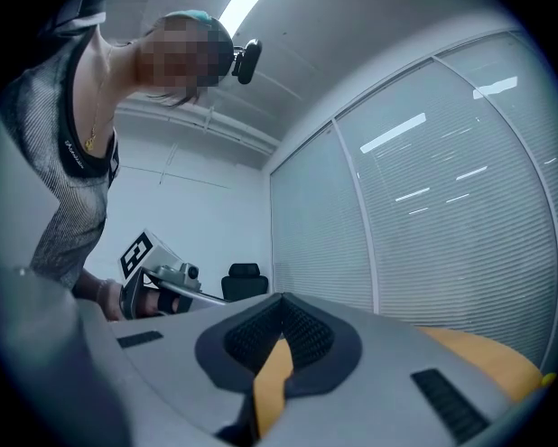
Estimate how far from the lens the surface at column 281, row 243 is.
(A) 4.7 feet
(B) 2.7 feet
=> A
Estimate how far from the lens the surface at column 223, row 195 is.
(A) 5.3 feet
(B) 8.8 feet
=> A
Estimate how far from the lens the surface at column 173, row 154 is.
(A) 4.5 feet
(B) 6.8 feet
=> A
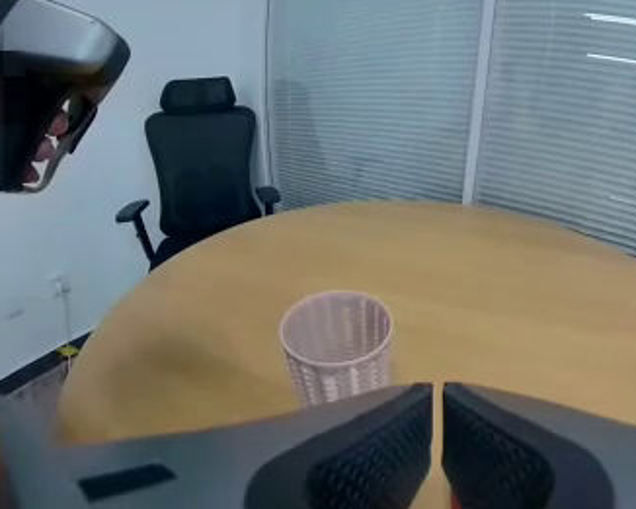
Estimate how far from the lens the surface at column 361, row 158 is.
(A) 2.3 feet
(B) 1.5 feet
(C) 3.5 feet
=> C
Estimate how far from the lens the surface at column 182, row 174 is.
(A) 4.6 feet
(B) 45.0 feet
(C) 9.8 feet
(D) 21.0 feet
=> A
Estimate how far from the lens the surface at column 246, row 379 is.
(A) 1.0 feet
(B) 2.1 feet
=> A
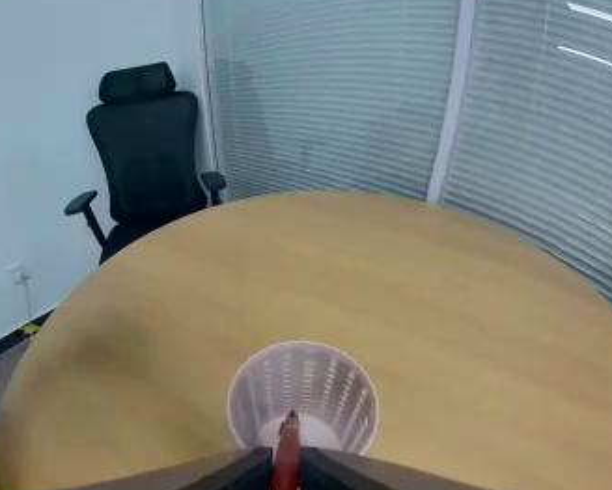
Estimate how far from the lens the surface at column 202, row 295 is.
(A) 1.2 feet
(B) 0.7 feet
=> A
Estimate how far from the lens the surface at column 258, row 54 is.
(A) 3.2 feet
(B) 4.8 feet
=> A
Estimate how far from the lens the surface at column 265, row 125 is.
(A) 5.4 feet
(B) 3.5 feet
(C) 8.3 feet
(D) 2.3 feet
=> B
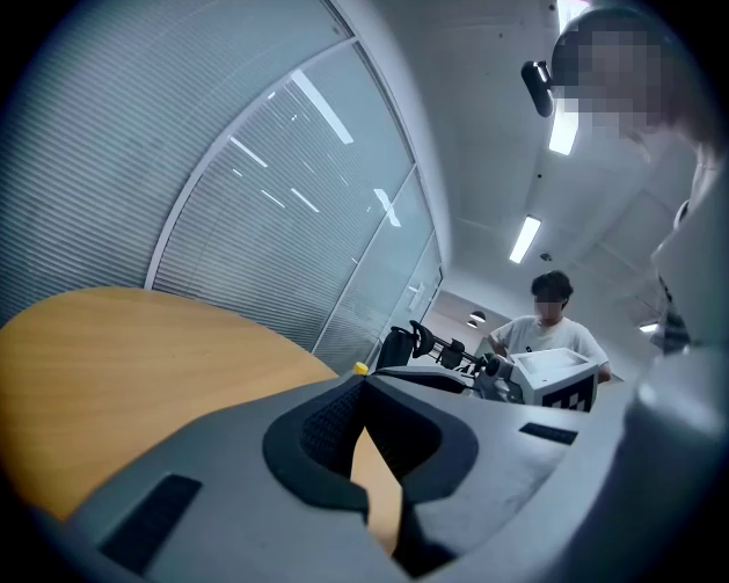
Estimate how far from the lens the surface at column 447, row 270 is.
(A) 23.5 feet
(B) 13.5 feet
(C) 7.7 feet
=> B
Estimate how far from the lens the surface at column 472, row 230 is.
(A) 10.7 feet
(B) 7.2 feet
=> A
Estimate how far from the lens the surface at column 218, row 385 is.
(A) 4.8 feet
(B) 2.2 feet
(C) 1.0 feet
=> C
